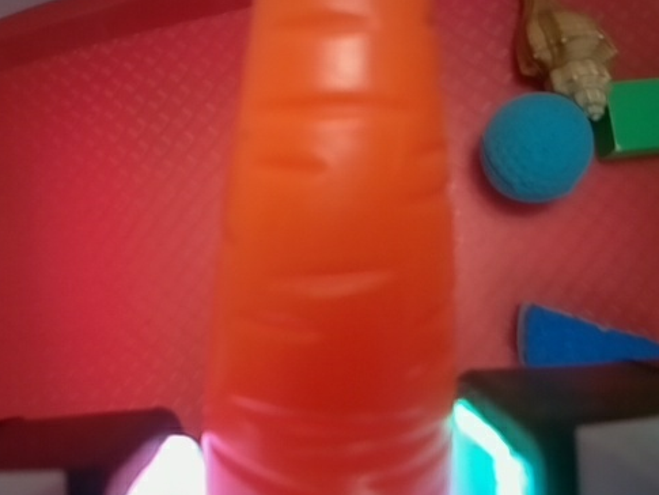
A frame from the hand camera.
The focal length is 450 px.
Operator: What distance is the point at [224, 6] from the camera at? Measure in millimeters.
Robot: Roughly 231 millimeters.
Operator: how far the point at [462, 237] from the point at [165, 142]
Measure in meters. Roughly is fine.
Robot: Roughly 0.15 meters.
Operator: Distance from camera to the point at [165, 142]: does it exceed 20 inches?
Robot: No.
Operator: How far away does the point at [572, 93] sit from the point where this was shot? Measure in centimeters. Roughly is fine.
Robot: Roughly 19 centimeters.
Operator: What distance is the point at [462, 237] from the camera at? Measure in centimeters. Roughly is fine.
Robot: Roughly 21 centimeters.
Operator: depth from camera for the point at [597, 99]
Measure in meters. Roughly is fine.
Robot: Roughly 0.19 meters.
